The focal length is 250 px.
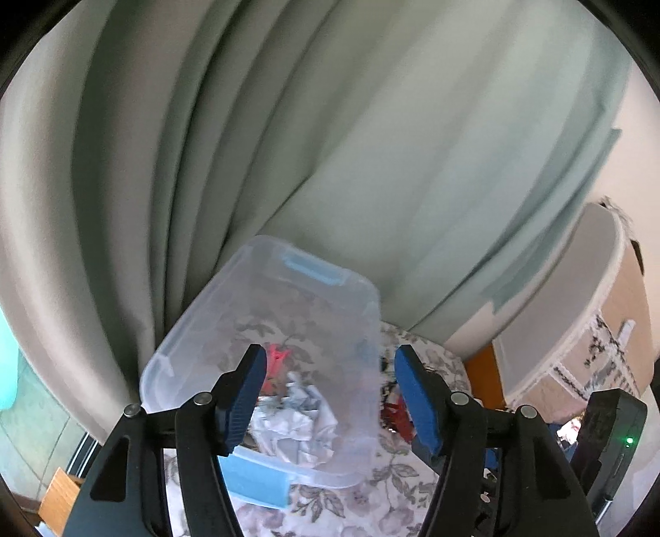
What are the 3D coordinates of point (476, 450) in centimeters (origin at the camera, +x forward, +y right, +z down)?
(4.8, 3.9, 4.4)

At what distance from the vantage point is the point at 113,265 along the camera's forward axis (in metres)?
0.195

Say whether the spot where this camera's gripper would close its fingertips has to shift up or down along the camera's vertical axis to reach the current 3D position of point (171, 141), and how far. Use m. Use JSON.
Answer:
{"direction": "up", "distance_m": 0.180}

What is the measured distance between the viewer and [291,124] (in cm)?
32.4

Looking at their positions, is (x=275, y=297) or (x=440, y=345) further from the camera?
(x=440, y=345)

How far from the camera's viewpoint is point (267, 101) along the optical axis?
29.1 cm

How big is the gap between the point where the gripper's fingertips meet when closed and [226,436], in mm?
76

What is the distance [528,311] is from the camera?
449 millimetres

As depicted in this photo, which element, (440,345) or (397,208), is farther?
(440,345)

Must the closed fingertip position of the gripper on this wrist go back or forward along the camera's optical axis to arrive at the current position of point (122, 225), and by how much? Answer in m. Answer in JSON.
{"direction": "forward", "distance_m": 0.044}

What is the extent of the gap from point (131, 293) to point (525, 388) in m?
0.692

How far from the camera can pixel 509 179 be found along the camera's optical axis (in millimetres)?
323

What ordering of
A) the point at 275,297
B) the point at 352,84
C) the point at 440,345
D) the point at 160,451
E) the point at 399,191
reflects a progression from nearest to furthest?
the point at 160,451
the point at 352,84
the point at 399,191
the point at 275,297
the point at 440,345

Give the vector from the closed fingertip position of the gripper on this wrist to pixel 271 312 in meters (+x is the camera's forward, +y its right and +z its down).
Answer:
(0.359, -0.112, 0.022)

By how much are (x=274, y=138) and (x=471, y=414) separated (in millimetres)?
404

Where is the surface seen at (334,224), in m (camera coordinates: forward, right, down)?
(0.422, 0.010, -0.100)

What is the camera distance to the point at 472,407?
65mm

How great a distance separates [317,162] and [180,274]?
0.293 metres

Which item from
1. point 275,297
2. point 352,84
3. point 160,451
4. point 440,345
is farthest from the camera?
point 440,345

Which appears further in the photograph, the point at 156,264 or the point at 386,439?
the point at 386,439

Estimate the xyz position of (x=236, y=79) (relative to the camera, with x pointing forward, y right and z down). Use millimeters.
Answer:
(214, -110, -243)

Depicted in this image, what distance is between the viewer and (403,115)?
0.289m

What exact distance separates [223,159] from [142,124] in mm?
208

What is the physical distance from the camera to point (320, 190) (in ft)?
1.250

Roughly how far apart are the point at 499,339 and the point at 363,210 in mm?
457

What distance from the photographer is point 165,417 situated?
65 millimetres

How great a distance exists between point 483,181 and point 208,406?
1.474ft
